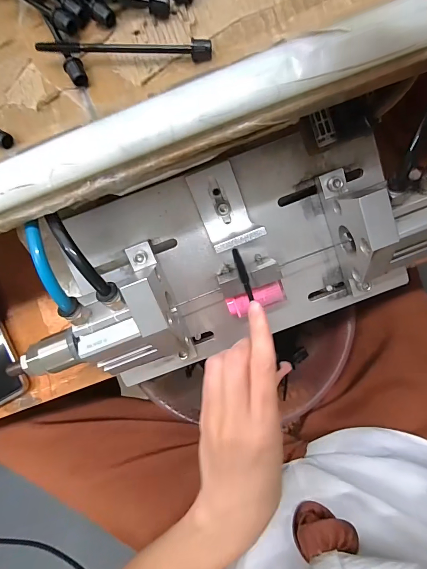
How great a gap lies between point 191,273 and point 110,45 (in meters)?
0.168

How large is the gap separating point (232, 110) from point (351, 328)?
39.4 cm

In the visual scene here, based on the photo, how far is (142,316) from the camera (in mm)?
220

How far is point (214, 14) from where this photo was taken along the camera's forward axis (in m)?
0.186

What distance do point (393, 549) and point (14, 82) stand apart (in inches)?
18.14

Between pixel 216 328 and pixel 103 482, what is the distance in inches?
10.24

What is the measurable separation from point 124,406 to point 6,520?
1209 mm

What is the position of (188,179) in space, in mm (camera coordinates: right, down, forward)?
(-20, -85, 259)

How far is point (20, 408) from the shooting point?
1.087 ft

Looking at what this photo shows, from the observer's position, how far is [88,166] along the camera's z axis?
0.584 feet

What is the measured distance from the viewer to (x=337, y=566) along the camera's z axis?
0.245 m

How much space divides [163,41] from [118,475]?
44.1cm

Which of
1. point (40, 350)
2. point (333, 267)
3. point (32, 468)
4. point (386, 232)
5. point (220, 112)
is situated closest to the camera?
point (220, 112)

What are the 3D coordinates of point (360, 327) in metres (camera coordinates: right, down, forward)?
(0.211, 0.061, 0.466)

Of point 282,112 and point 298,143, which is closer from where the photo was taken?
point 282,112

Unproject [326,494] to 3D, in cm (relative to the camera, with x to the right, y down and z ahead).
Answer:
(11.4, 21.0, 33.2)

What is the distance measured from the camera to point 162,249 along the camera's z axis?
0.276 metres

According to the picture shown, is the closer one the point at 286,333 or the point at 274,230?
the point at 274,230

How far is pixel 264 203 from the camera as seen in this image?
0.272m

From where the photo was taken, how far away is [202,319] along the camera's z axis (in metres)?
0.295

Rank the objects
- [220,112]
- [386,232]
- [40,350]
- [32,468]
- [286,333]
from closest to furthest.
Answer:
[220,112], [386,232], [40,350], [32,468], [286,333]

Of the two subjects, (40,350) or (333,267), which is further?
(333,267)

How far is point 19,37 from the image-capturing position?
197 mm
